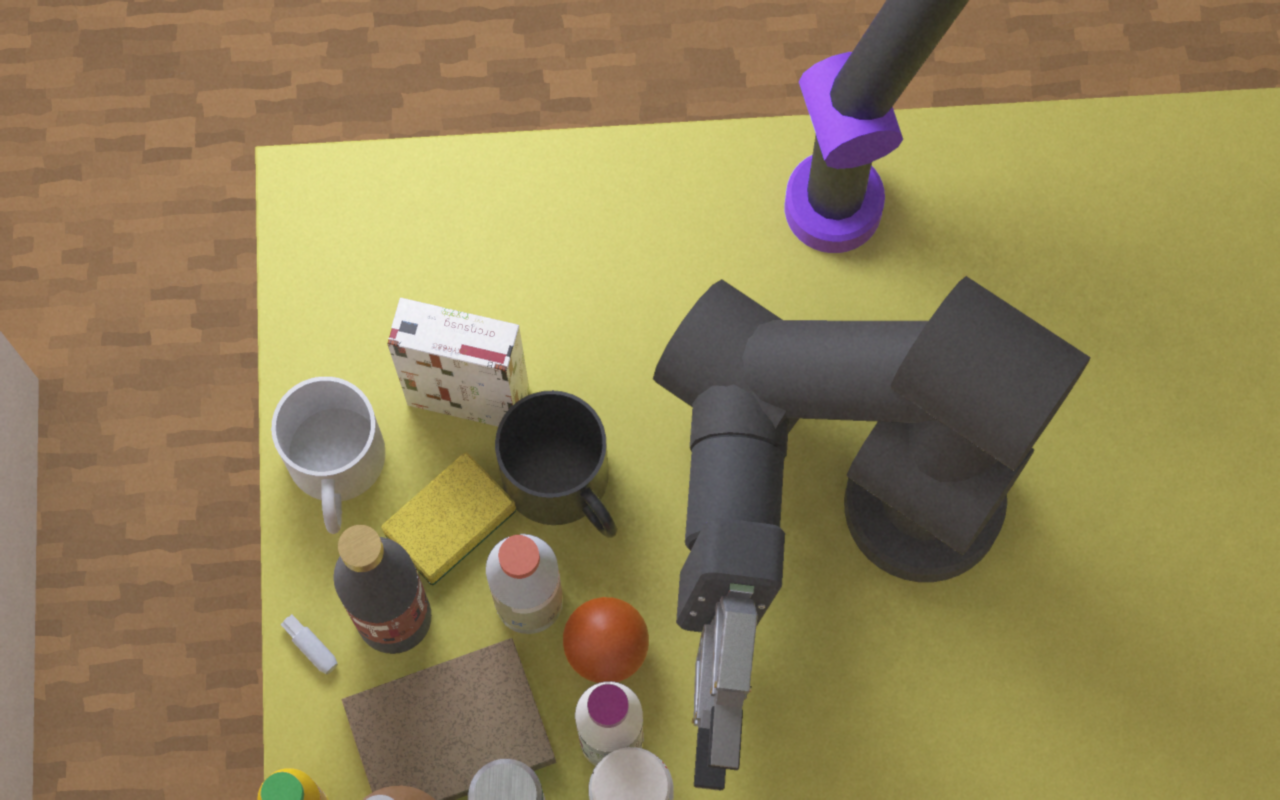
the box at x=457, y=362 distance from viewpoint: 1.82 meters.
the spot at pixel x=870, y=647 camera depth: 1.91 meters.
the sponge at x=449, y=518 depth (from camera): 1.91 meters.
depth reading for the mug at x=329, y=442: 1.96 meters.
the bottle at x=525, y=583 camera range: 1.79 meters.
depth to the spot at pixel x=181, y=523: 2.57 meters.
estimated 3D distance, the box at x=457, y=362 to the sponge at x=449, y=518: 0.15 meters.
